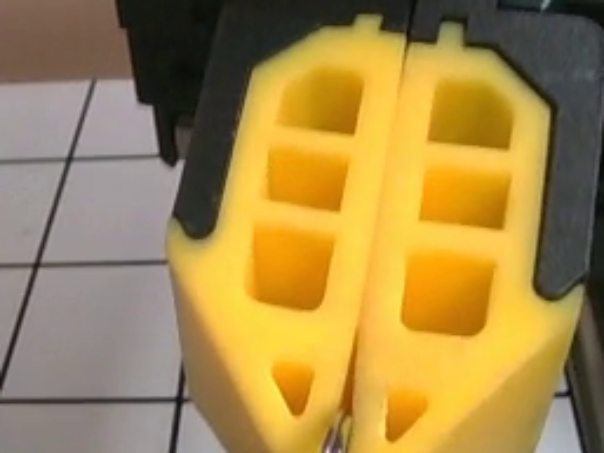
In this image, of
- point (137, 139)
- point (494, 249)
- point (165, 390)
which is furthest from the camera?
point (137, 139)

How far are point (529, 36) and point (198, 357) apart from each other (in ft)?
0.20

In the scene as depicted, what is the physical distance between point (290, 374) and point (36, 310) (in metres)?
0.46

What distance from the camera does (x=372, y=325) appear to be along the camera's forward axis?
0.357 feet

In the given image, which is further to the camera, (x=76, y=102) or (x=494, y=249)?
(x=76, y=102)

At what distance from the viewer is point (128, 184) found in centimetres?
61.2

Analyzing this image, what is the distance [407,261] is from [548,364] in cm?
2.1

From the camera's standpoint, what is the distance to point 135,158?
0.63m

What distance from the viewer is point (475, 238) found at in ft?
0.37

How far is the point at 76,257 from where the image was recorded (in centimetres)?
56.7

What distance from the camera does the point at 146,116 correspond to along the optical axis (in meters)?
0.66

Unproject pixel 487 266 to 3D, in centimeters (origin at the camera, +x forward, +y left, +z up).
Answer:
(11.2, -2.2, -0.5)

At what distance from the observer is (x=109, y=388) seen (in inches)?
19.38

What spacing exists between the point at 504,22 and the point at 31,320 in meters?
0.45

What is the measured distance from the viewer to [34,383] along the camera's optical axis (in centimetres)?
49.8

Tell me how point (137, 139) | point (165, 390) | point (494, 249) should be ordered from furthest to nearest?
point (137, 139) > point (165, 390) > point (494, 249)

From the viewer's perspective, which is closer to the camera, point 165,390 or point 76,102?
point 165,390

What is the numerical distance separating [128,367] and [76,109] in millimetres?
249

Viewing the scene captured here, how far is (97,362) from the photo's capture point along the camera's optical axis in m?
0.51

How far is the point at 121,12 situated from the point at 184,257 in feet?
0.20

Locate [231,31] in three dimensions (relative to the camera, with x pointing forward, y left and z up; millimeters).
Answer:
(128, 10, 27)

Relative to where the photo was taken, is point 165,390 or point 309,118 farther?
point 165,390

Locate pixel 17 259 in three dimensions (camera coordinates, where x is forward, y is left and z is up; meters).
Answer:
(0.568, 0.176, -0.020)
